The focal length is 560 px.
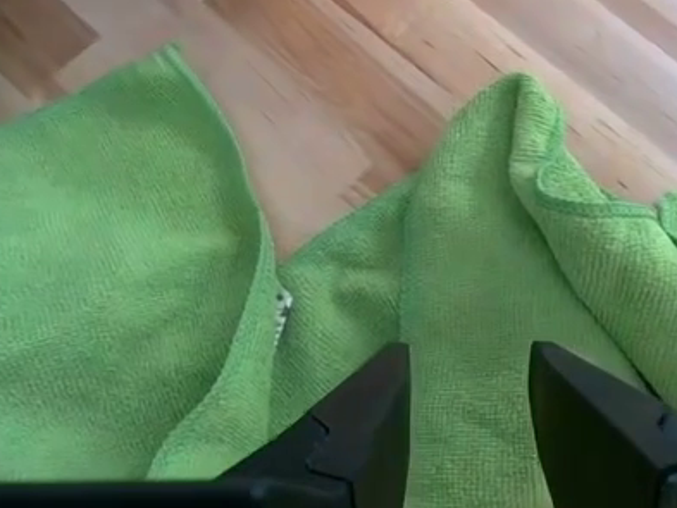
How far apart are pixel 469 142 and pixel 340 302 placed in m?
0.08

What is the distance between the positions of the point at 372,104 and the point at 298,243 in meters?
0.07

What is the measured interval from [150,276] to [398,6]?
0.559ft

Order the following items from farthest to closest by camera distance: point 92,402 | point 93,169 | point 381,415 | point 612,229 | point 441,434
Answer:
point 93,169
point 92,402
point 441,434
point 612,229
point 381,415

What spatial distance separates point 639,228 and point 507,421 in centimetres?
7.6

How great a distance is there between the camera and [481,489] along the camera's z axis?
0.18 meters

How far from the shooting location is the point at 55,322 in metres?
0.22

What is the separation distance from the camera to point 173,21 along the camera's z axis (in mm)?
282

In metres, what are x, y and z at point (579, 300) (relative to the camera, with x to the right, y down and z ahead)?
(0.083, 0.016, 0.181)

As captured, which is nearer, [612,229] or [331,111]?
[612,229]

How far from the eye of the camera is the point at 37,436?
0.678 ft

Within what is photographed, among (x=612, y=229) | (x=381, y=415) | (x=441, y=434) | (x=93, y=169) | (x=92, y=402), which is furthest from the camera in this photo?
(x=93, y=169)

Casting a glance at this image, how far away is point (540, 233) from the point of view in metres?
0.20

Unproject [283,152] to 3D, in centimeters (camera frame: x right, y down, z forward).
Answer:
(-2.3, -4.5, 25.9)

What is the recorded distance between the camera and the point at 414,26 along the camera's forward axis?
27.0 cm

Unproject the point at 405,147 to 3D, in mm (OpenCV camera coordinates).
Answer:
(31, -48, 254)

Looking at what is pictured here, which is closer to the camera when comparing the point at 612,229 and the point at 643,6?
the point at 612,229

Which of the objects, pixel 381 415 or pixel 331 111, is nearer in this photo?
pixel 381 415

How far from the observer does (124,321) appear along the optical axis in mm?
225

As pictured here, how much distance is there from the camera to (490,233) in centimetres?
20.5

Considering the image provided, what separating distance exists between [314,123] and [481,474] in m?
0.17

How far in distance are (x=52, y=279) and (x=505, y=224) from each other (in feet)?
0.56

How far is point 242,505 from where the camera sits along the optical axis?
0.116 ft
